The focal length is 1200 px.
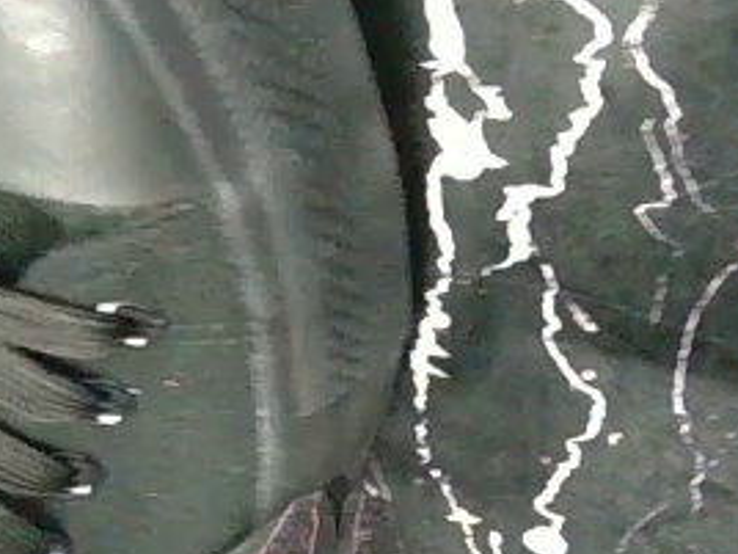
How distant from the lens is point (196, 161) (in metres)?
0.137

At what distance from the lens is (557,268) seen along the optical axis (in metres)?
0.163

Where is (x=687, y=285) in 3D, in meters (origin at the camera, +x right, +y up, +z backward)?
(0.041, -0.001, -0.153)

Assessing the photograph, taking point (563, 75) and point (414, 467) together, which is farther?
point (414, 467)

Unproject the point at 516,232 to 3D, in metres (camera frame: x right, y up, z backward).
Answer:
(0.020, 0.006, -0.163)

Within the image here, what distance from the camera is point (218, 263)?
0.477 feet

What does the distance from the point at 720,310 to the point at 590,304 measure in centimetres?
1.8

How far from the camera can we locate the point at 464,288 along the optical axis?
173 mm

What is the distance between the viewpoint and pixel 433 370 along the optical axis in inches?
7.27

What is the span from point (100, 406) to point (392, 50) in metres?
0.061

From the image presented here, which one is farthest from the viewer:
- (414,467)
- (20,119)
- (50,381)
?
(414,467)

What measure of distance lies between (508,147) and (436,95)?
12mm

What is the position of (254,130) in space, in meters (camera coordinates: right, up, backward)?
(-0.013, 0.016, -0.138)

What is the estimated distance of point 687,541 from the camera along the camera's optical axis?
0.174 m

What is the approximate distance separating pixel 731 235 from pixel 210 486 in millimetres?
79

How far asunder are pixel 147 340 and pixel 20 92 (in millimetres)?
36

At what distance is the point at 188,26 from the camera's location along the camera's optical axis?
5.10 inches

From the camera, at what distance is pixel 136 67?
130 millimetres

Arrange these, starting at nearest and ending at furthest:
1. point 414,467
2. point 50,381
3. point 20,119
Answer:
point 20,119, point 50,381, point 414,467

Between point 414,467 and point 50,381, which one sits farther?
point 414,467

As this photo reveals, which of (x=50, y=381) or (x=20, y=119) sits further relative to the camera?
(x=50, y=381)

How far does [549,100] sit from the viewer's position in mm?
150

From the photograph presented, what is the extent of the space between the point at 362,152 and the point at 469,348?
0.041m
